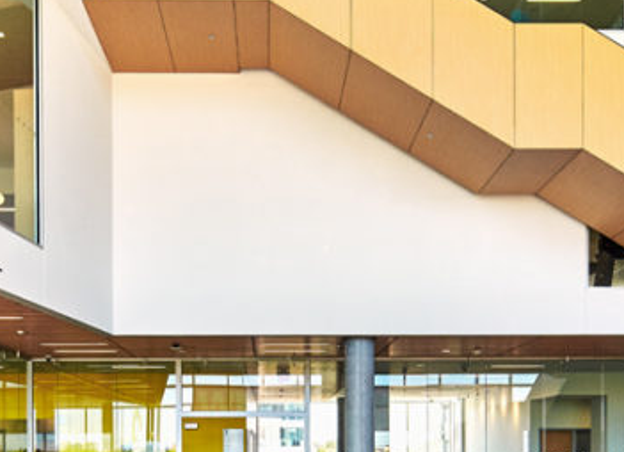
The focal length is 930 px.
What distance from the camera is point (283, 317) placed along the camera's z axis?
14.2 metres

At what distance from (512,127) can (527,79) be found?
651 millimetres

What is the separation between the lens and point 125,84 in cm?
1452

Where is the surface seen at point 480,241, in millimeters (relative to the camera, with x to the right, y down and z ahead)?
(2583, 253, 14420)

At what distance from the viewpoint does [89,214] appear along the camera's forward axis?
12.7 meters

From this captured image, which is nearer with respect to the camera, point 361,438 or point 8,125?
point 8,125

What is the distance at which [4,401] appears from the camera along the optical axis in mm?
14812

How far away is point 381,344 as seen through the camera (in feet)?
50.4

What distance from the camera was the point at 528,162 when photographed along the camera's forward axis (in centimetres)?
1284

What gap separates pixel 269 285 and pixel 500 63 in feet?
15.3

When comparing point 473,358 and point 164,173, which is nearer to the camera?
point 164,173

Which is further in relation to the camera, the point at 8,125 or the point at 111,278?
the point at 111,278

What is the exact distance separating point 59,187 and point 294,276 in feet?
14.0

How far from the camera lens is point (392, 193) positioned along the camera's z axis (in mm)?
14478

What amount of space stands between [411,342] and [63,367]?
251 inches

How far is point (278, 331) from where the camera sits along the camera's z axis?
1426cm

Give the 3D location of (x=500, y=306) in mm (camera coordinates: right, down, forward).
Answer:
(2884, 1258, 14316)

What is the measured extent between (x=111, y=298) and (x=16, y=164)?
13.8 feet

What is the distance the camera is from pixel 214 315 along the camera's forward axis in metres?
14.1

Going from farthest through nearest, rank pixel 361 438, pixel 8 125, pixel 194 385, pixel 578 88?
1. pixel 194 385
2. pixel 361 438
3. pixel 578 88
4. pixel 8 125

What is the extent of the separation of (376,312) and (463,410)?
3951 millimetres

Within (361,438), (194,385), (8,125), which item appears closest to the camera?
(8,125)

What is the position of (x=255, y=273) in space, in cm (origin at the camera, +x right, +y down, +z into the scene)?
(-88, 73, 1422)
